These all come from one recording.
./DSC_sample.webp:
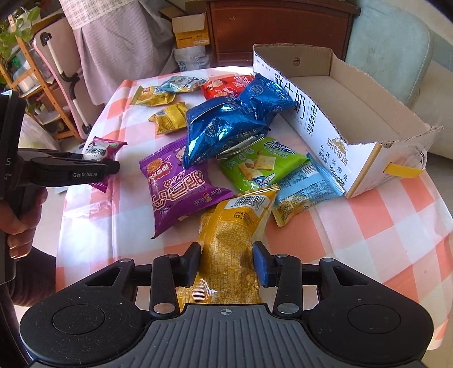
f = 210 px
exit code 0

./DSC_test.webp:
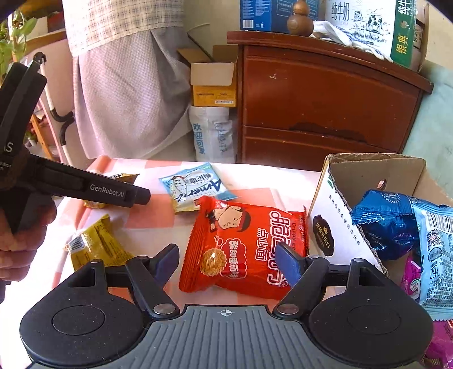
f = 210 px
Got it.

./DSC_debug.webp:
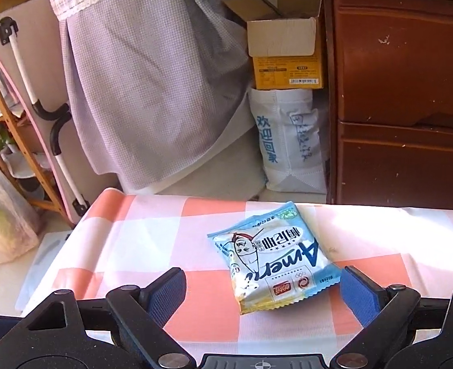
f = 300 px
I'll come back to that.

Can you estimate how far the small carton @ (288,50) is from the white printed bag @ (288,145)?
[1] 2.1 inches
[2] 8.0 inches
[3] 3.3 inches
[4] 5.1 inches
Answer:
[2]
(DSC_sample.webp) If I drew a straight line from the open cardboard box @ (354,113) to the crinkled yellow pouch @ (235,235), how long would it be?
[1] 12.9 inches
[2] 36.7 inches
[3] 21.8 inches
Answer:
[1]
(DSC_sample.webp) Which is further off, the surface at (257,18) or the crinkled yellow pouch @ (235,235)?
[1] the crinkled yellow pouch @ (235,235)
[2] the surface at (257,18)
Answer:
[2]
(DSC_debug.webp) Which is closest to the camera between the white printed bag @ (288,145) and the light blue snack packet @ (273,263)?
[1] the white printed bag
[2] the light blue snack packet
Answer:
[2]
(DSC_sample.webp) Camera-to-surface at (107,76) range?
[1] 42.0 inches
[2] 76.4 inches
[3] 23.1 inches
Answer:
[3]
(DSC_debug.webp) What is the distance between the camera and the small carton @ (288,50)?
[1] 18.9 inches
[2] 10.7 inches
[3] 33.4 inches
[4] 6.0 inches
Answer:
[1]
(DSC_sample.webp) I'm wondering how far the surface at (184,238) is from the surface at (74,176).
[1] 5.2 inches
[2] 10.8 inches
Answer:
[1]
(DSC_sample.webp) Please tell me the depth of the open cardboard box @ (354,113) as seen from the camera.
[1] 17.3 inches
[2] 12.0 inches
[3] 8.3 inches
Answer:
[2]
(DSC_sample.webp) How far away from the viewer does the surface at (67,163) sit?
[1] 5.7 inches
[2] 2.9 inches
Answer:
[1]
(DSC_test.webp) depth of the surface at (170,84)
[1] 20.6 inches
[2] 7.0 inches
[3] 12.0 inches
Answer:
[1]
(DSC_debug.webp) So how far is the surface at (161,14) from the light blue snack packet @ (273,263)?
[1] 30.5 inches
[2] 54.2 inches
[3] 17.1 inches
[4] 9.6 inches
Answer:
[3]
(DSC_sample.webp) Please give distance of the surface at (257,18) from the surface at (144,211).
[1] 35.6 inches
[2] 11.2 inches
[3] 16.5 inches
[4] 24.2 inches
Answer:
[4]
